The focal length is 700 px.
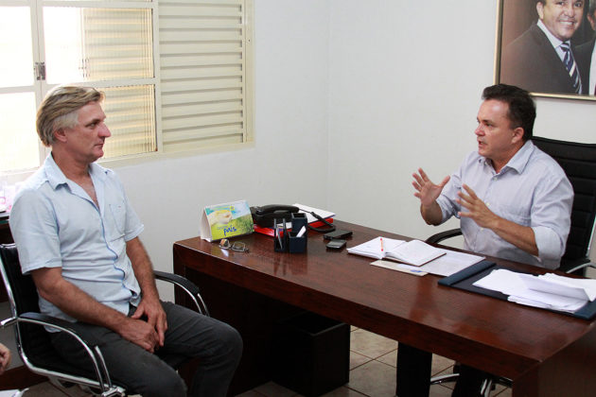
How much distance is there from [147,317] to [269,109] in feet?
6.79

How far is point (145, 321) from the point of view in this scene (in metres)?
2.51

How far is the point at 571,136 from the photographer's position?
11.7ft

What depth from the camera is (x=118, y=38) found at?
3.55 m

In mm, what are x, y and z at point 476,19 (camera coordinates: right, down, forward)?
(984, -989, 3889)

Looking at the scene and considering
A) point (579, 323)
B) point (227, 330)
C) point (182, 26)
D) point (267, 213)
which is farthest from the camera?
point (182, 26)

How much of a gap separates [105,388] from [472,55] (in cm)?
272

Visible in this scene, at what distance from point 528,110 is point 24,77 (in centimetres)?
223

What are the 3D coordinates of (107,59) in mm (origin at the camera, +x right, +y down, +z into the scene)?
(-953, -698, 3523)

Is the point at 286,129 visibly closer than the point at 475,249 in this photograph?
No

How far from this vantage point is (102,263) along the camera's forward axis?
2.51 metres

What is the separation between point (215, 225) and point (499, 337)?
4.37ft

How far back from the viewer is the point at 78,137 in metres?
2.48

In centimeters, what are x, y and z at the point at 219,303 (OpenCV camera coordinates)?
(-34, 46, 307)

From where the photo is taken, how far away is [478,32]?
3891mm

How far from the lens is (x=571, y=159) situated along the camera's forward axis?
9.77 ft

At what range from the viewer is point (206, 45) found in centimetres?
396

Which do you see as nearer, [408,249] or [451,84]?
[408,249]

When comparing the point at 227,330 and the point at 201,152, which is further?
the point at 201,152

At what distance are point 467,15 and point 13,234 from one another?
2.71 meters

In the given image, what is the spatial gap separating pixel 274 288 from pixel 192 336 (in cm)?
34

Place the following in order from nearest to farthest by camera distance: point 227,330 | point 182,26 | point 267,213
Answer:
point 227,330
point 267,213
point 182,26

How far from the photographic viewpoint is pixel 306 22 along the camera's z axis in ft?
14.6
